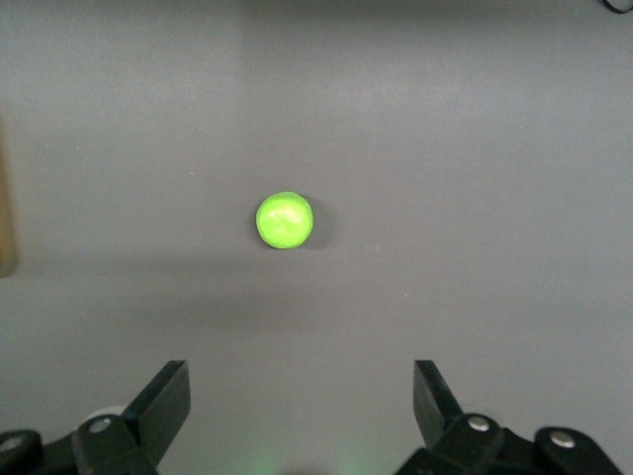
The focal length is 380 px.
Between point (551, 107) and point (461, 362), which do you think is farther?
point (461, 362)

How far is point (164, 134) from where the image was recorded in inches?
21.24

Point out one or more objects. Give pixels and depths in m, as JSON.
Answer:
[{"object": "apple", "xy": [284, 219], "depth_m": 0.497}]

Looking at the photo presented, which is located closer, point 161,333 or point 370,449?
point 161,333

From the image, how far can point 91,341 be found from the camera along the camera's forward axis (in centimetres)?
61.5

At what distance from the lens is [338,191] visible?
1.826 feet

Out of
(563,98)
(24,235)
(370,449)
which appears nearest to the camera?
(563,98)

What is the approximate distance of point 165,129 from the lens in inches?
21.17

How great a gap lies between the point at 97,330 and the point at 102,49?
0.419m

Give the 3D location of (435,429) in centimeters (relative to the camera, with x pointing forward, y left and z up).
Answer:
(11.9, -3.6, -6.0)

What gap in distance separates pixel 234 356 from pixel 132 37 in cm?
48.9

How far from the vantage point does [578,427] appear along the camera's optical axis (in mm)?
645

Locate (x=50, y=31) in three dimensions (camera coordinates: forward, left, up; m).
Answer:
(0.510, 0.360, 0.279)

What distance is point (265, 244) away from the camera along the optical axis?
0.576m

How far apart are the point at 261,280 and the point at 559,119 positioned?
48.7 cm

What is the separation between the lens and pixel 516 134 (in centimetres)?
53.6

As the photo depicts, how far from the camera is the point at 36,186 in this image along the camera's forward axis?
1.830ft

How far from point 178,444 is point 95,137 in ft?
1.711
